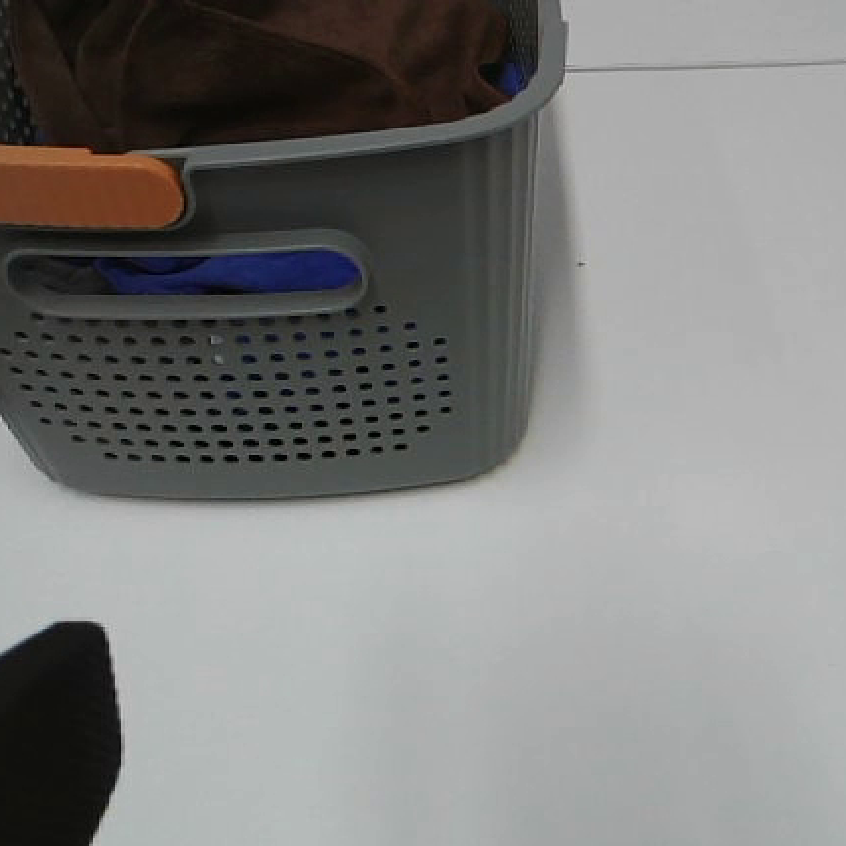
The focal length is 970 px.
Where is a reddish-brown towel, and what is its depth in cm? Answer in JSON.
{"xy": [253, 62], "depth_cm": 45.4}
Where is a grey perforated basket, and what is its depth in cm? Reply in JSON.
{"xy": [253, 374], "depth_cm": 38.1}
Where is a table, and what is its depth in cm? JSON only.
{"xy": [769, 396], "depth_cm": 48.7}
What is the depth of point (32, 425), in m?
0.407
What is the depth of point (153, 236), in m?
0.317
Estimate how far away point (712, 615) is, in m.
0.406
